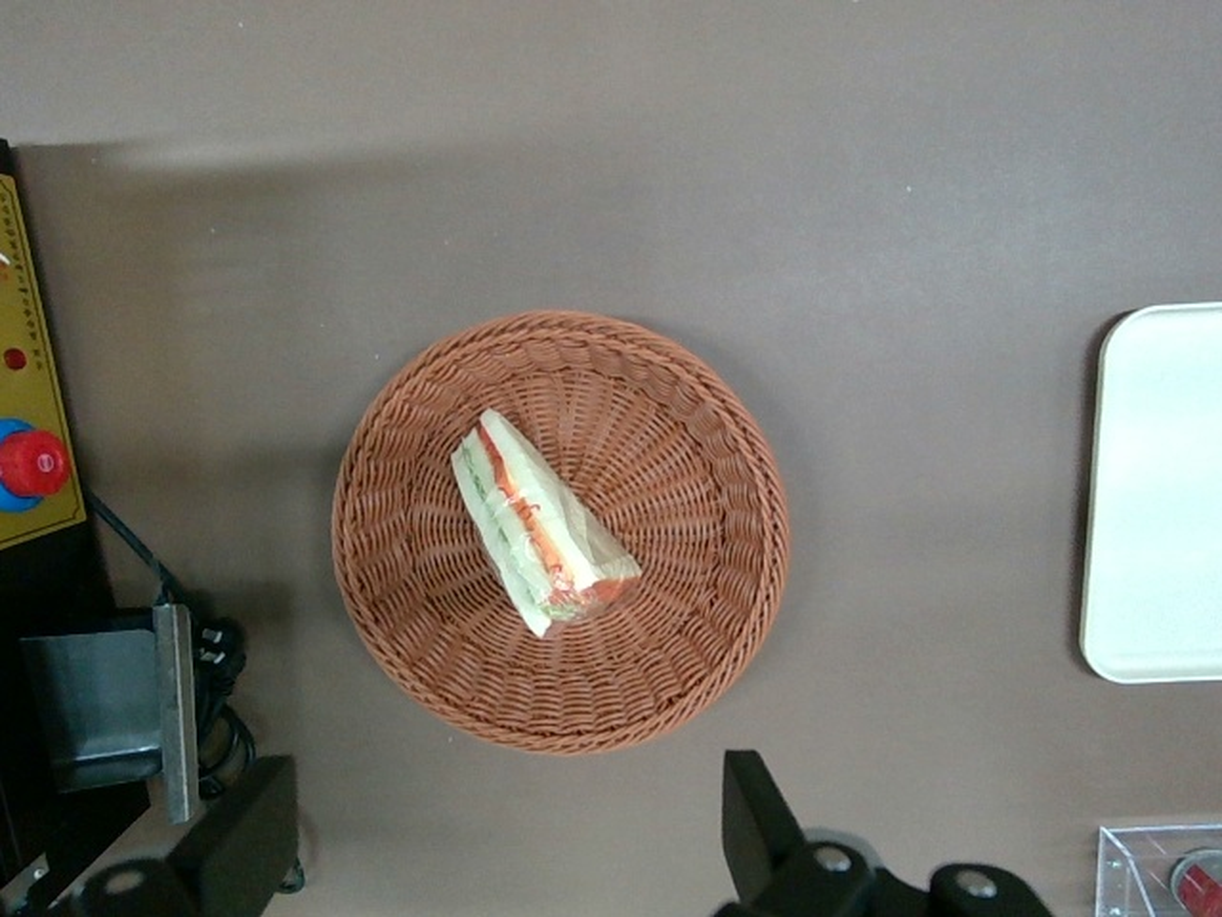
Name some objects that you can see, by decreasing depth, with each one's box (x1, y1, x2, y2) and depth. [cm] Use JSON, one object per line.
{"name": "clear plastic box", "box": [1096, 821, 1222, 917], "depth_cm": 56.1}
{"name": "white plastic tray", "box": [1081, 304, 1222, 682], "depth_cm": 52.2}
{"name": "brown wicker basket", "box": [332, 311, 789, 755], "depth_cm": 49.9}
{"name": "metal bracket", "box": [153, 604, 200, 823], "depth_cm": 46.5}
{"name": "yellow control box", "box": [0, 174, 86, 550], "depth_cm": 46.3}
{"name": "wrapped sandwich", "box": [451, 411, 642, 636], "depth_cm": 41.3}

